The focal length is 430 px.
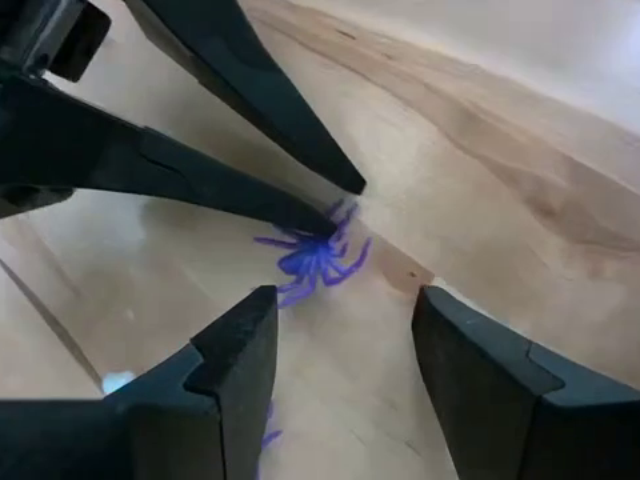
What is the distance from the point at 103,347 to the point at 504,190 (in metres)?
0.124

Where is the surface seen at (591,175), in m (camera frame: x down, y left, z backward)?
(-0.016, -0.066, -0.106)

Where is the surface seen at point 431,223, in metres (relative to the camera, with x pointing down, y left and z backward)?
(-0.004, -0.029, -0.113)

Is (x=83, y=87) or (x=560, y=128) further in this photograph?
(x=83, y=87)

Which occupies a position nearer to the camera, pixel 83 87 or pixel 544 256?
pixel 544 256

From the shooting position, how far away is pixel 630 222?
0.101m

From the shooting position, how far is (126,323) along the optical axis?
13.0cm

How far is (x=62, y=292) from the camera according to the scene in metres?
0.139

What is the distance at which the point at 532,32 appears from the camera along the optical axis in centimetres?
11.7

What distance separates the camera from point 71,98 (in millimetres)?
80

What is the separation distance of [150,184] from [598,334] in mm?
105

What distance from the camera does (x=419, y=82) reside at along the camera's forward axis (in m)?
0.122

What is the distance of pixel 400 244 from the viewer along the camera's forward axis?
11.4 cm

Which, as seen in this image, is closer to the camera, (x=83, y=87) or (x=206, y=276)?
(x=206, y=276)

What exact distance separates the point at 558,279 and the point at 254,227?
0.080 metres

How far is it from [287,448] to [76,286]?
8.5 cm

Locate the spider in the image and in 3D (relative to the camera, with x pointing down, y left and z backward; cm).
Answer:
(316, 256), at (0.5, 0.1, -11.9)

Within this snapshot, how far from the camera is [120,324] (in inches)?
5.15
